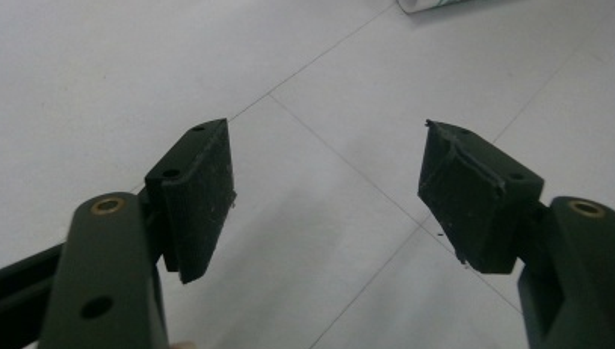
[request] Which is more close to camera, the spot at x=558, y=262 or the spot at x=519, y=138?
[reply] The spot at x=558, y=262.
[request] Is the spot at x=287, y=79 at less than 100 mm from the camera? (Y/N)
[reply] N.
[request] Is the spot at x=351, y=157 more distant from the camera than 90 mm? (Y/N)
[reply] Y.
[request] Who is nearer to the camera, the spot at x=461, y=77 or the spot at x=32, y=251?
[reply] The spot at x=32, y=251.
[request] If I'm looking through this camera, how far away is the spot at x=129, y=74 in millimeters?
[reply] Roughly 163 mm.
